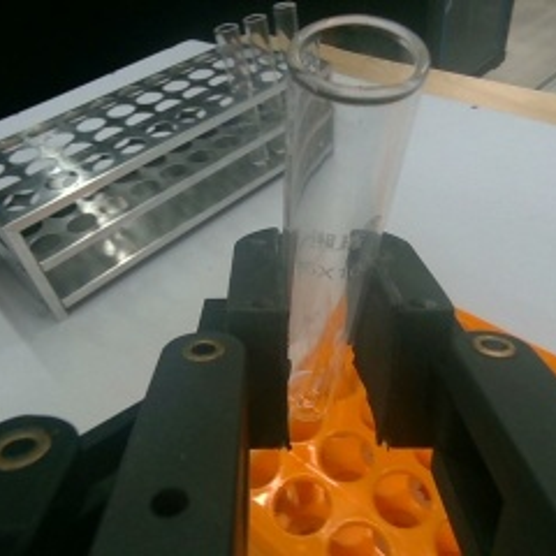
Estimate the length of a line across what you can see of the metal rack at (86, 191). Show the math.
True span ≈ 11.3 cm
Edge pixels: (98, 99), (185, 231)
Span in the image = √((185 − 98)² + (231 − 99)²) = 158 px
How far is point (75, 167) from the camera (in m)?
0.29
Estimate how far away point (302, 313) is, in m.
0.09
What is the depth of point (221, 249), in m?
0.34
